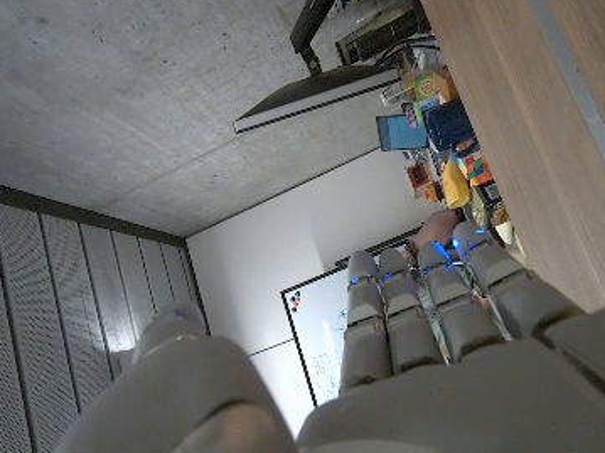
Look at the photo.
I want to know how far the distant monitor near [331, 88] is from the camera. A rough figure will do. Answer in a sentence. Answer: From the lens, the distant monitor near [331, 88] is about 33 in away.
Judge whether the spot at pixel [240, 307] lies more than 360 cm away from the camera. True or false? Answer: false
